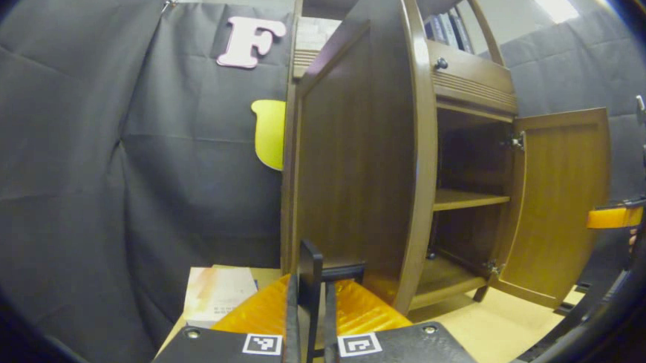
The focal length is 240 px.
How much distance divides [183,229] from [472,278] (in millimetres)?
1001

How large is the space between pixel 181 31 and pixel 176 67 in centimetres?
24.5

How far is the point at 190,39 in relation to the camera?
29.79 inches

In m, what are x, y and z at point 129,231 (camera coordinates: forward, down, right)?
(0.650, 0.236, -0.710)

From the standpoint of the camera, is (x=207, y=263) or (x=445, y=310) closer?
(x=445, y=310)

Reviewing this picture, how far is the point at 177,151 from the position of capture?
2.478 ft

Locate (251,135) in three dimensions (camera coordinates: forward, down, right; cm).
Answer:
(88.3, -20.2, -28.1)

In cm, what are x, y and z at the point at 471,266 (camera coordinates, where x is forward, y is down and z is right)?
(60.9, 31.9, 47.8)

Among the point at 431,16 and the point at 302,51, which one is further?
the point at 431,16

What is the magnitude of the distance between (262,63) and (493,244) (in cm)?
117.0

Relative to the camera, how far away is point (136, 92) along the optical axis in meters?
0.655

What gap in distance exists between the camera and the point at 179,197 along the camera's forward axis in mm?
761

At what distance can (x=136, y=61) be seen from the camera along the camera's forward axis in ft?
1.996

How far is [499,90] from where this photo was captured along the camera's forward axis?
1.424 feet

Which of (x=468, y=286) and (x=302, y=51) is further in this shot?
(x=468, y=286)

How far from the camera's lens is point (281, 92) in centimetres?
93.2

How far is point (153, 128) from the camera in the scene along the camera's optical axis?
704mm

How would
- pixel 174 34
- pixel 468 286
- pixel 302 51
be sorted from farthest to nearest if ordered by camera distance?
1. pixel 174 34
2. pixel 468 286
3. pixel 302 51

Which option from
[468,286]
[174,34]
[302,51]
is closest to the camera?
[302,51]

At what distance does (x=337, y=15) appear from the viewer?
2.269 ft

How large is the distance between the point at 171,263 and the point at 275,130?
0.750 m

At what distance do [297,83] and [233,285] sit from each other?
54.9cm

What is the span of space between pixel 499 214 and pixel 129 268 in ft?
4.116
